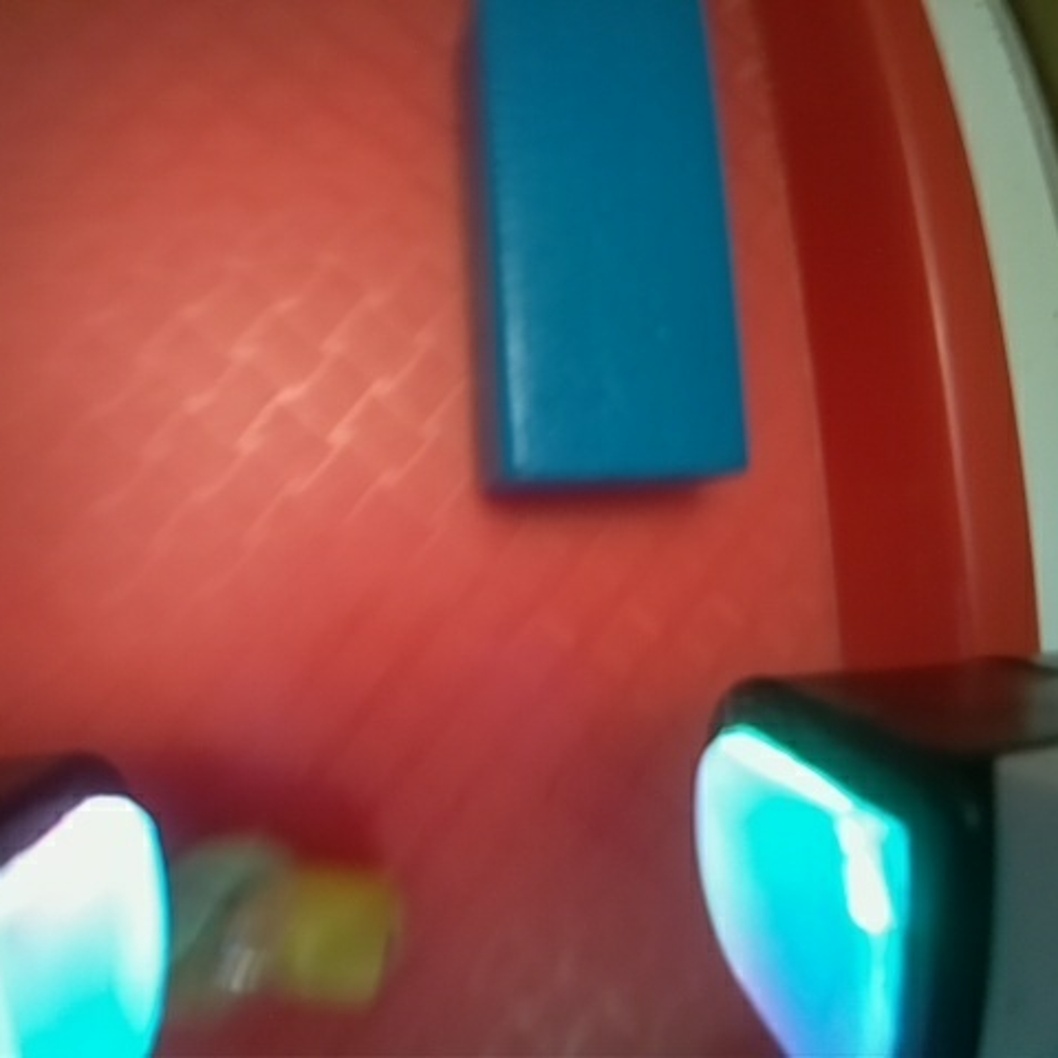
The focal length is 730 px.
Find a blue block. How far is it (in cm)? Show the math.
Pixel: (605, 232)
Edge pixels: (475, 247), (728, 233)
Size in the image = sqrt((728 - 475)^2 + (247 - 233)^2) = 253 px
Physical size ≈ 3.2 cm
Distance = focal length * physical size / size in the image = 730 * 3.2 / 253 = 9.2 cm
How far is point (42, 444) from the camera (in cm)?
9.4
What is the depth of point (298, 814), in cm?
9.6
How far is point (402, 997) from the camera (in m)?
0.10
